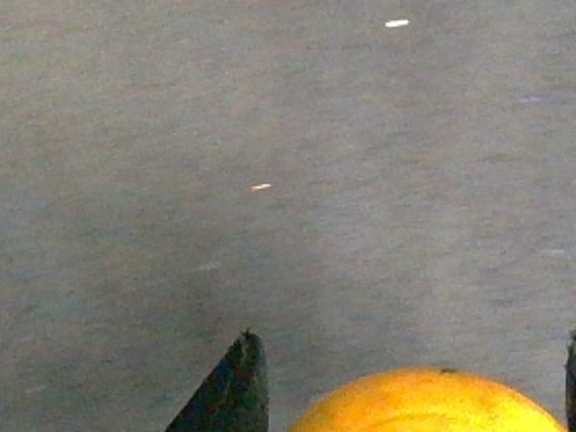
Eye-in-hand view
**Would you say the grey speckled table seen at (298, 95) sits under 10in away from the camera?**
no

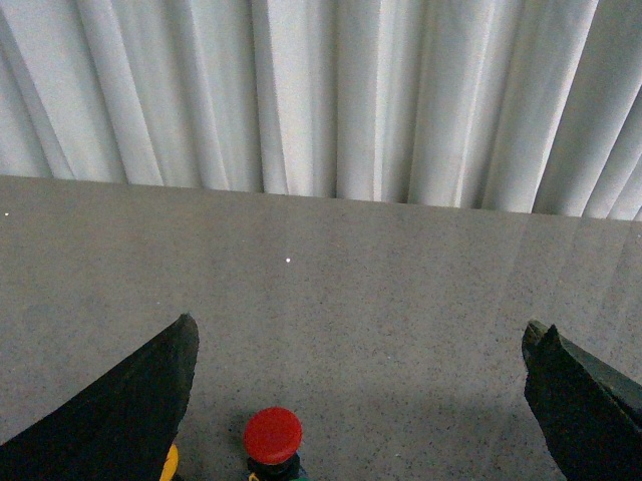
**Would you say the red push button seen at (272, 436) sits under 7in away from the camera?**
no

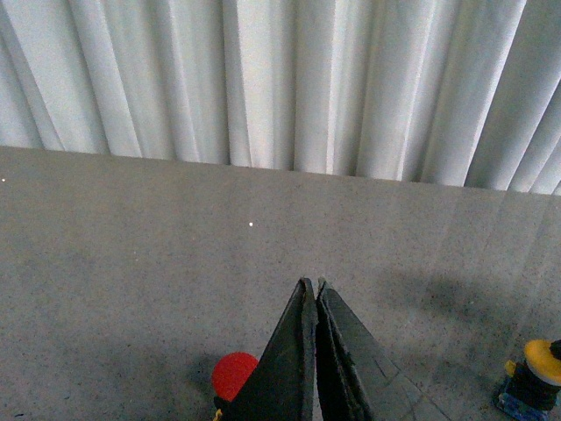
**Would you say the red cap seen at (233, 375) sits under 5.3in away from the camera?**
no

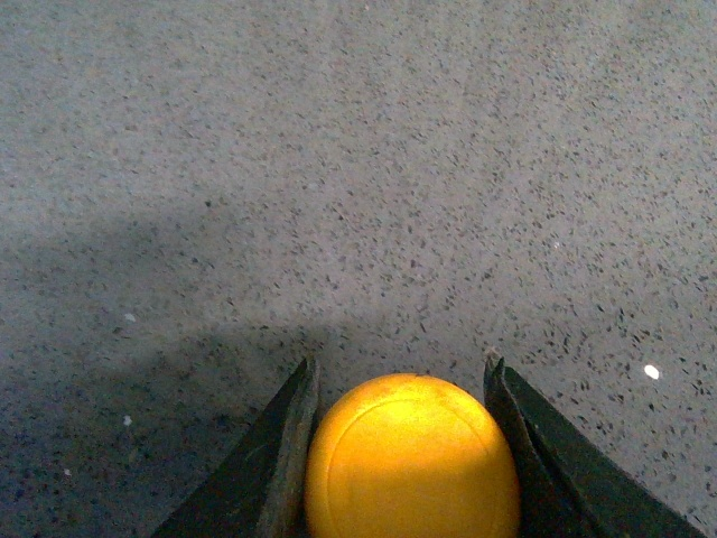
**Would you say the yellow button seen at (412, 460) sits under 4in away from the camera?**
yes

